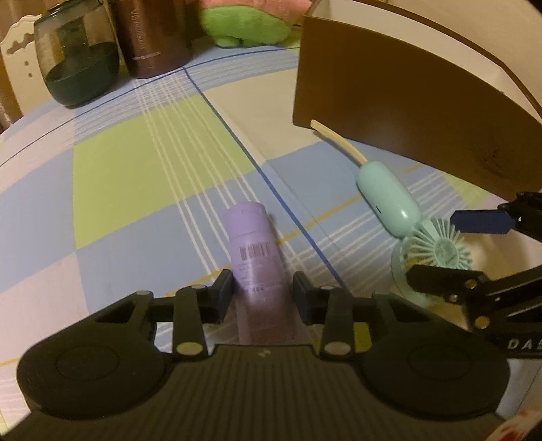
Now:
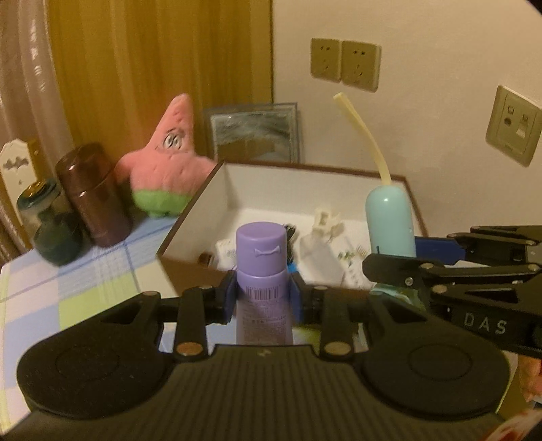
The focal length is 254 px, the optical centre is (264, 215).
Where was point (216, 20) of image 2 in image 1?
out of view
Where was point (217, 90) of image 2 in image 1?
out of view
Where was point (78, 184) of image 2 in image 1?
out of view
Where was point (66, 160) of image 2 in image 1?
out of view
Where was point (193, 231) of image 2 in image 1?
hidden
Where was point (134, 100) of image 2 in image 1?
out of view
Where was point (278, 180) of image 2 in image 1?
[388, 24]
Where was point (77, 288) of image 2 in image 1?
[106, 123]
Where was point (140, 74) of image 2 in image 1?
out of view
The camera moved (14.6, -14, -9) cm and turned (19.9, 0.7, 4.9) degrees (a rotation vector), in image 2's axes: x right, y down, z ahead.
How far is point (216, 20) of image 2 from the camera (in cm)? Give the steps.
Same point in image 1: out of view, so can't triangulate
Depth ≈ 42.5 cm
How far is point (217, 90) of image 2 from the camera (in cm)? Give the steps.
Same point in image 1: out of view, so can't triangulate
Depth ≈ 52.8 cm
